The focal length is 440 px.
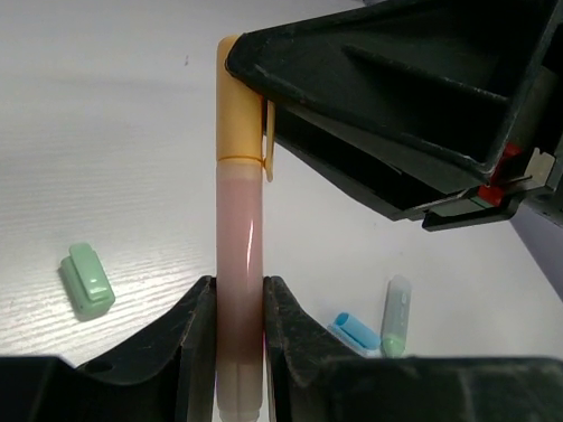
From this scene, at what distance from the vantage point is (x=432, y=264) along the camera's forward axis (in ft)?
1.68

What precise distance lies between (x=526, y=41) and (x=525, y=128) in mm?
24

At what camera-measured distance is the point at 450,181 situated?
0.13m

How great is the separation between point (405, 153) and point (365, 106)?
0.057ft

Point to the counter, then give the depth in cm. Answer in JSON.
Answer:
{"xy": [33, 129], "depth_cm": 32.2}

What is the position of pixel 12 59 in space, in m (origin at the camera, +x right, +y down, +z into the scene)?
(-0.216, -0.121, 0.345)

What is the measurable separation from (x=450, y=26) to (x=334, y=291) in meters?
0.30

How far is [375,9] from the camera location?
0.13m

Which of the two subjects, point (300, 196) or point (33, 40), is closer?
point (33, 40)

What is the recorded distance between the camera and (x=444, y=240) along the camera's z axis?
1.816ft

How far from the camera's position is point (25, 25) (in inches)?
14.57

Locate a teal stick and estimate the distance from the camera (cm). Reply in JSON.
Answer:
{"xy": [395, 311], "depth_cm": 41.9}

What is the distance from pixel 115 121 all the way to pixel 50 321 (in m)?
0.18

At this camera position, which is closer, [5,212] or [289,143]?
[289,143]

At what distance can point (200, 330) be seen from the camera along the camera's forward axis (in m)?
0.09

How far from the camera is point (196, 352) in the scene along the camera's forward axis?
3.14 inches

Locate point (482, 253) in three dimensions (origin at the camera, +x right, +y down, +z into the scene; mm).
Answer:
(266, 57, 589)

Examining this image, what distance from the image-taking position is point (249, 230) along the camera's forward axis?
0.420 feet
